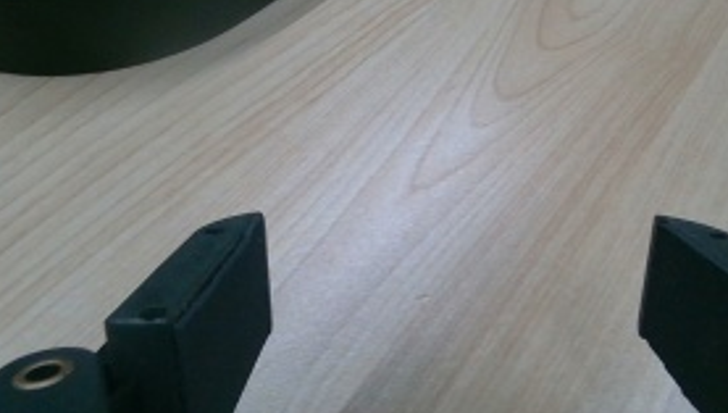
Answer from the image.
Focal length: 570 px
point x=716, y=206 depth from viewpoint	15.0 cm
distance camera to point x=211, y=330	7.6 cm
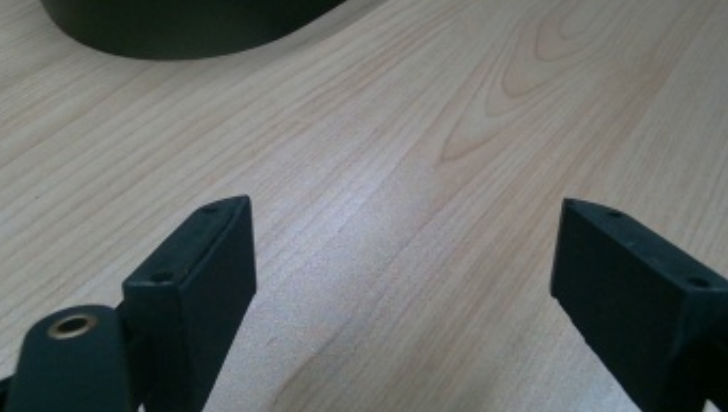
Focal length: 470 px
point x=607, y=48 depth from viewpoint	20.6 cm
distance camera to point x=428, y=54	20.1 cm
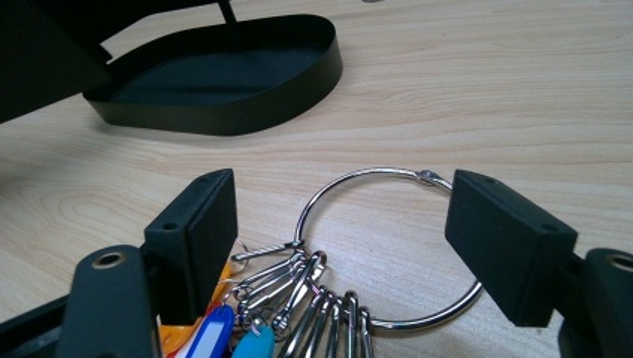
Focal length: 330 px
point x=474, y=84 depth from viewpoint	22.0 cm
distance camera to point x=294, y=49	33.4 cm
